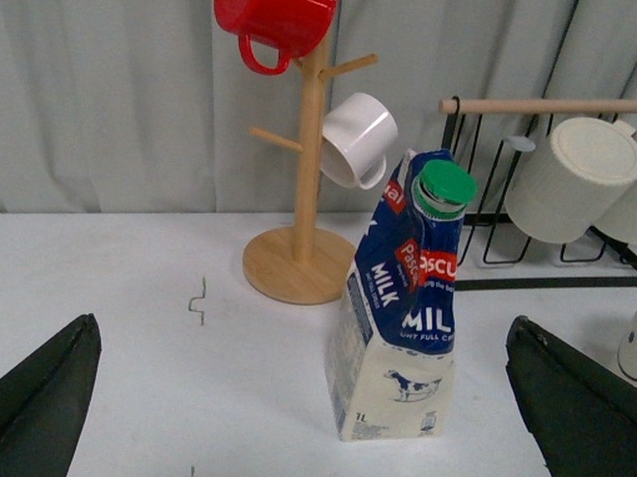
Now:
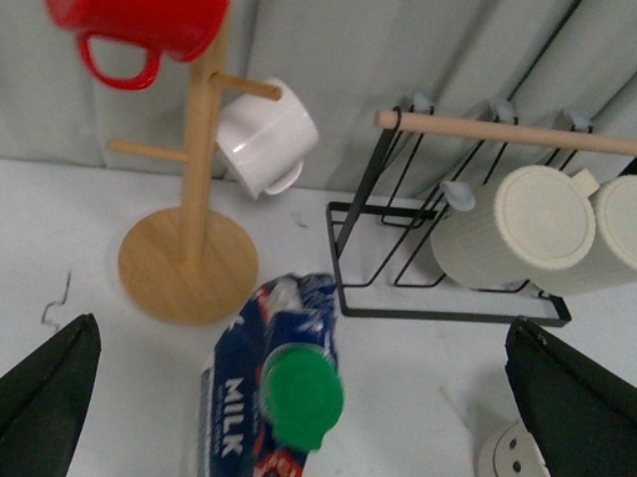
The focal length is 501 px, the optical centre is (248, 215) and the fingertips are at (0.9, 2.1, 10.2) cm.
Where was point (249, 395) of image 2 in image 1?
[393, 269]
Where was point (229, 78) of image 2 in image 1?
[333, 72]
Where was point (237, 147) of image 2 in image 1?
[340, 139]
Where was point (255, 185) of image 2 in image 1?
[356, 168]
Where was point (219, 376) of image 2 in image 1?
[364, 269]
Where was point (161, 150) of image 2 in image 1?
[285, 139]
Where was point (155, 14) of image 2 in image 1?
[291, 16]
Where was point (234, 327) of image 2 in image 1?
[370, 230]
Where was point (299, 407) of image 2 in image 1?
[448, 184]
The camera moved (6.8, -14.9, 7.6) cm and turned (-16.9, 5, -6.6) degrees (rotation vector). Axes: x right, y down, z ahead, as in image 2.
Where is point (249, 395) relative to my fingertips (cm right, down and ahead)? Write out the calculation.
Match in image 1: (393, 269)
Lens distortion: small
Corrected for the turn = (393, 269) rotated by (16.9, -5, 6.6) degrees = (349, 134)
Shift in y = 134 - 395 = -261 px
Pixels from centre = 134 - 215 = -81 px
Depth = (focal length * move down - pixels from centre * move ahead) / shift = (501 * (-14.9) - (-81) * 7.6) / (-261) = (-7464.9 - (-615.6)) / (-261) = -6849.3 / (-261) = 26.2 cm
Right of the camera = (x - centre x) * depth / focal length = (249 - 248) * 26.2 / 501 = 0.1 cm
Down from the camera = (y - centre y) * depth / focal length = (395 - 215) * 26.2 / 501 = 9.4 cm
From the fingertips = (right, down, depth) - fingertips = (0.1, 9.4, 26.2) - (0.9, 2.1, 10.2) = (-0.8, 7.3, 16.0) cm
Is that point where the fingertips would close? no
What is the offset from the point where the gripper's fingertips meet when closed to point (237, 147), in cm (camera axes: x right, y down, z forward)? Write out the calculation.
Match in image 1: (340, 139)
Lens distortion: small
Corrected for the turn = (340, 139) rotated by (16.9, -5, 6.6) degrees = (319, -12)
Shift in y = -12 - 147 = -159 px
Pixels from centre = -12 - 215 = -227 px
Depth = (focal length * move down - pixels from centre * move ahead) / shift = (501 * (-14.9) - (-227) * 7.6) / (-159) = (-7464.9 - (-1725.2)) / (-159) = -5739.7 / (-159) = 36.1 cm
Right of the camera = (x - centre x) * depth / focal length = (237 - 248) * 36.1 / 501 = -0.8 cm
Down from the camera = (y - centre y) * depth / focal length = (147 - 215) * 36.1 / 501 = -4.9 cm
From the fingertips = (right, down, depth) - fingertips = (-0.8, -4.9, 36.1) - (0.9, 2.1, 10.2) = (-1.7, -7.0, 25.9) cm
Is that point where the fingertips would close? no
